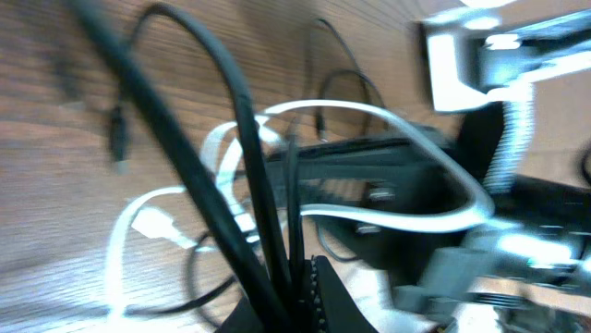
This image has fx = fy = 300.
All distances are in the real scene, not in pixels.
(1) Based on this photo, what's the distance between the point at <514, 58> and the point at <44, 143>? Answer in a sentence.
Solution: My estimate is 28.8 centimetres.
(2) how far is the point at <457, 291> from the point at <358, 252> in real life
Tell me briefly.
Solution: Roughly 4.7 centimetres in a straight line.
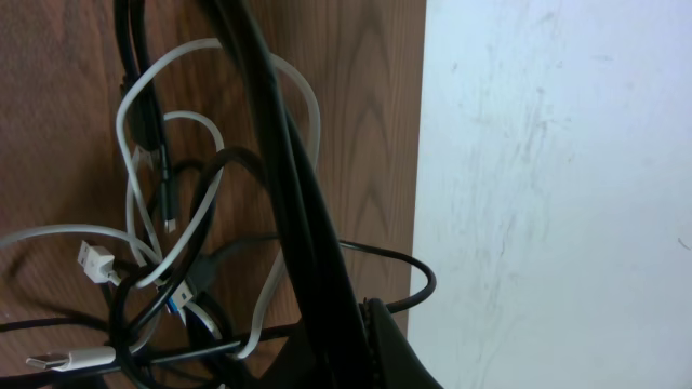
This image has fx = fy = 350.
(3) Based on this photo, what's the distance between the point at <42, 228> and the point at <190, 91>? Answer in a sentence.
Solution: My estimate is 12.6 centimetres.
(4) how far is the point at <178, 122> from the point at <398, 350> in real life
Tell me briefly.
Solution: Roughly 23.9 centimetres in a straight line.
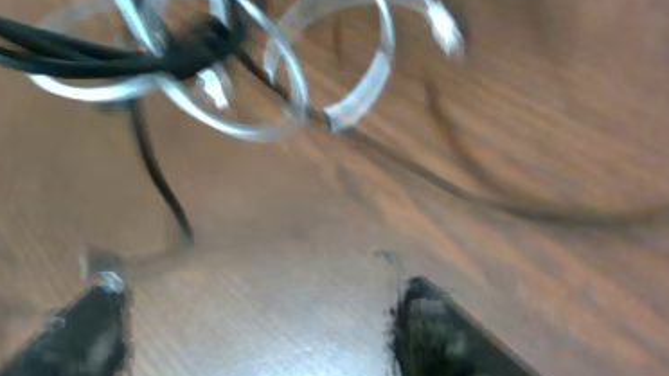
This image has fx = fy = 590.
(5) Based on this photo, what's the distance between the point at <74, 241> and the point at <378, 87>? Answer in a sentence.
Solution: My estimate is 24.0 centimetres.
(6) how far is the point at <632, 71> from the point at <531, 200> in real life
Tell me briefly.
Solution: Roughly 7.6 centimetres in a straight line.
